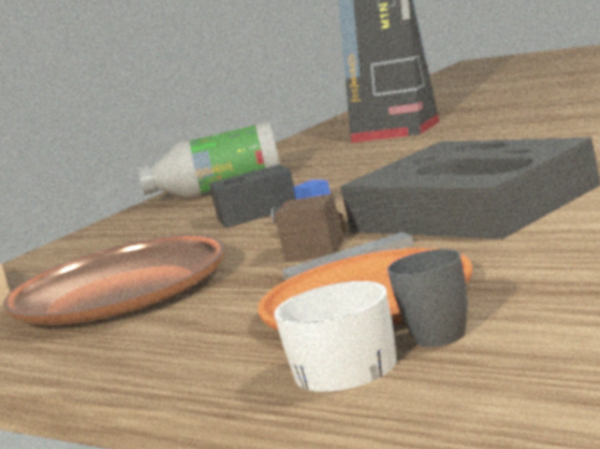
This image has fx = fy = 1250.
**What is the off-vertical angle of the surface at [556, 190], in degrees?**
About 0°.

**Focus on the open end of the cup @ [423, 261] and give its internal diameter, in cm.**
About 4.3 centimetres.

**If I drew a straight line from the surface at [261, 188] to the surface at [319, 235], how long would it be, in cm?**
About 18.6 centimetres.

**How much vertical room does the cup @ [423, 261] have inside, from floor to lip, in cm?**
About 4.3 centimetres.

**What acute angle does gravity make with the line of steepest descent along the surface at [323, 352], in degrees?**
About 4°.

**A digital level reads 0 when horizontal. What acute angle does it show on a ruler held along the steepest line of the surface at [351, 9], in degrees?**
About 74°.

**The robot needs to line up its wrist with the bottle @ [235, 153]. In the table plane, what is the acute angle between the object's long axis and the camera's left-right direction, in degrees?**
About 4°.

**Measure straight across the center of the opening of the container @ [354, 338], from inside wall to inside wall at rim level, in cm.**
About 6.3 centimetres.

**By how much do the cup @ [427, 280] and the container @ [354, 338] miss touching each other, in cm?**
About 0.7 centimetres.

